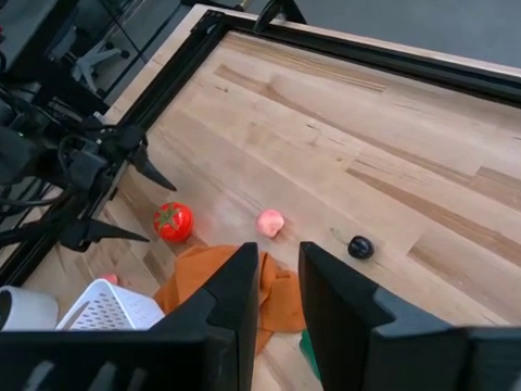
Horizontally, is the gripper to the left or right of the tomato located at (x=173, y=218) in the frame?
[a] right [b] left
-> a
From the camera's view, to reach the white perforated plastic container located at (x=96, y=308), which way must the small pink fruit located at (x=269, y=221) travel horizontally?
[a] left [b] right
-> a
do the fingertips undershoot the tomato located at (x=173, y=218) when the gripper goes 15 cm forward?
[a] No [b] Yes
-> b
